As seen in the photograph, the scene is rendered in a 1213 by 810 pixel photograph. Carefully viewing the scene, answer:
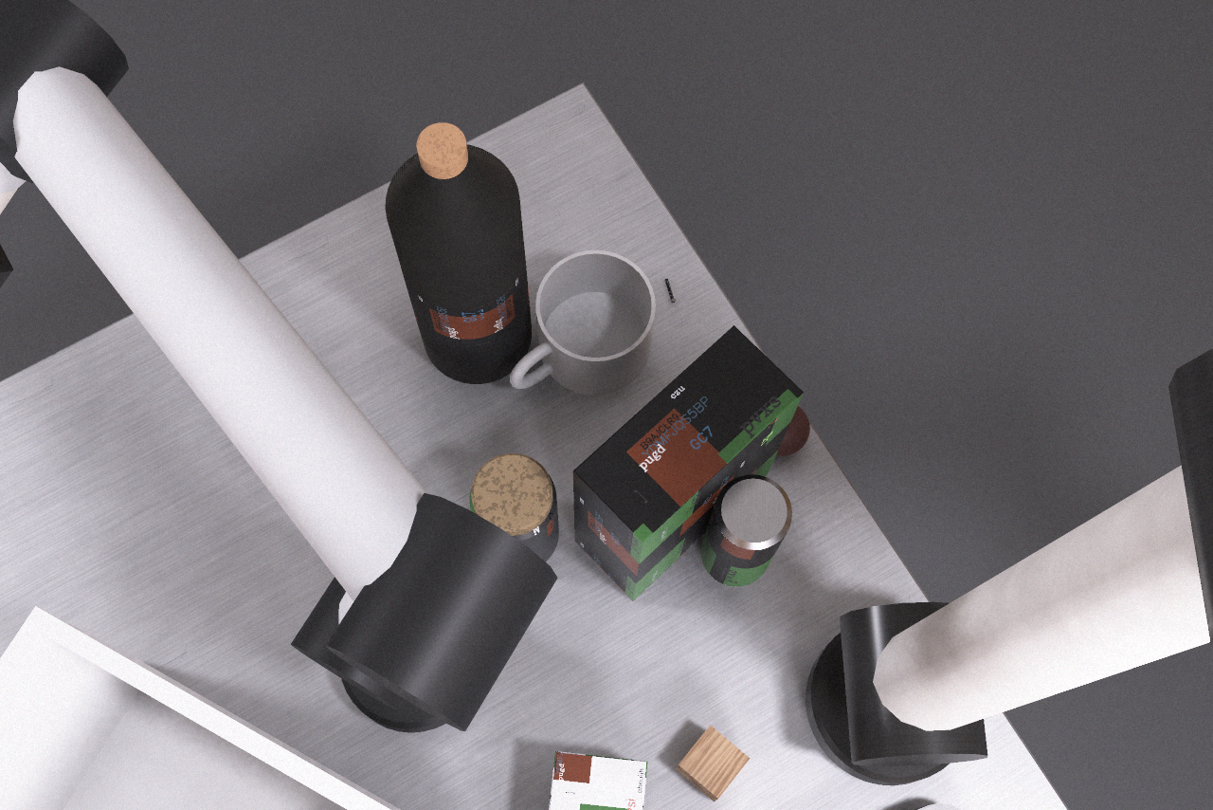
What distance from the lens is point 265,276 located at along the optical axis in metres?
1.183

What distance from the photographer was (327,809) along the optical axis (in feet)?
3.439

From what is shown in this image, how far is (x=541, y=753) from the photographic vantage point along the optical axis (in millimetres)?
1066

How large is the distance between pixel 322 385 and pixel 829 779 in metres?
0.535

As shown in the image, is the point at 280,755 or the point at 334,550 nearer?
the point at 334,550

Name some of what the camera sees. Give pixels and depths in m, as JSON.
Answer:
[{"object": "bottle", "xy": [461, 255], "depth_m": 0.931}, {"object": "can", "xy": [745, 529], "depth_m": 0.984}]

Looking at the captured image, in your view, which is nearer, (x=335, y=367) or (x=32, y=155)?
(x=32, y=155)

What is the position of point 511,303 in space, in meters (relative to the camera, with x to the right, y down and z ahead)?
(-0.068, -0.072, 1.040)

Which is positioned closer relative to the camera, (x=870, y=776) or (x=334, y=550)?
(x=334, y=550)

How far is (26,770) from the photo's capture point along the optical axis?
94.9 cm

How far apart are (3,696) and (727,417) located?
0.474 metres

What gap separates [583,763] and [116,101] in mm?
1530

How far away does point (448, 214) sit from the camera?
90.8 centimetres

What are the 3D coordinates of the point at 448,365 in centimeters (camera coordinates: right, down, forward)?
(-12.3, -3.1, 112.7)

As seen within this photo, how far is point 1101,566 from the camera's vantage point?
0.619 m

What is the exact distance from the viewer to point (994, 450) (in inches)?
78.95

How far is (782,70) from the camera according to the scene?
86.25 inches

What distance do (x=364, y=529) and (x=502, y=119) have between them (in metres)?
1.547
